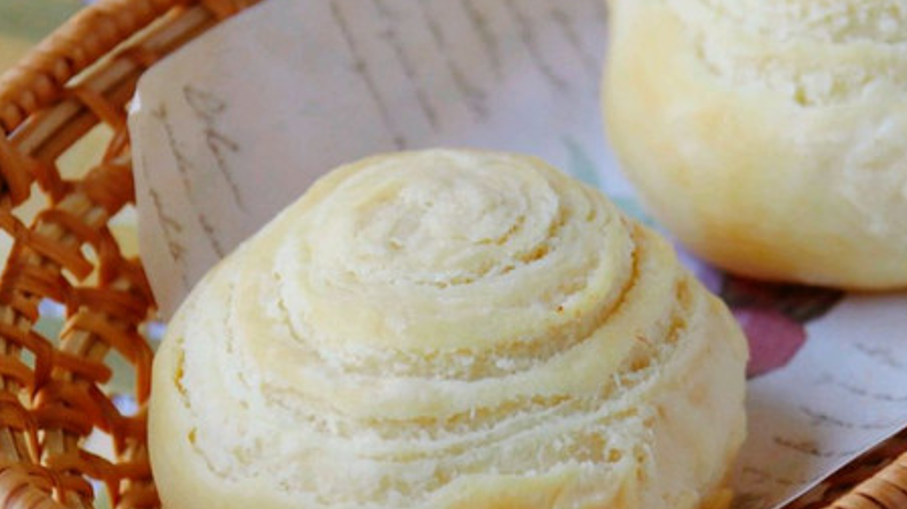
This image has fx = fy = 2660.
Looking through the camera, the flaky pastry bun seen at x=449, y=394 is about 28 centimeters away.
